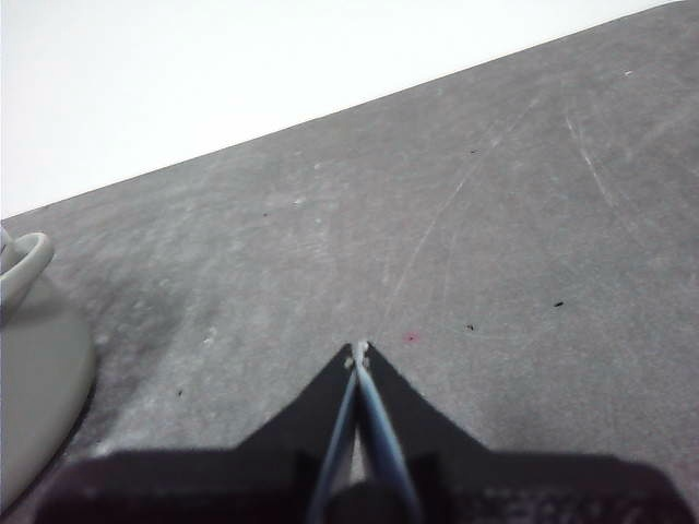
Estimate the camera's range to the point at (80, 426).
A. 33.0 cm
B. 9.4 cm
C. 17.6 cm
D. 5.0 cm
A. 33.0 cm
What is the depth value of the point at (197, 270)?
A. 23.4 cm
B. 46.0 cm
B. 46.0 cm
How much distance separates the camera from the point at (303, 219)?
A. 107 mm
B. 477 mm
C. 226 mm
B. 477 mm
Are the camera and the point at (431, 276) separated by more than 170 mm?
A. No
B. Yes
B. Yes
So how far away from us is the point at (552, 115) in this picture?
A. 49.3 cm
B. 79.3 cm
A. 49.3 cm
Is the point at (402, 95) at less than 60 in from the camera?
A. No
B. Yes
B. Yes
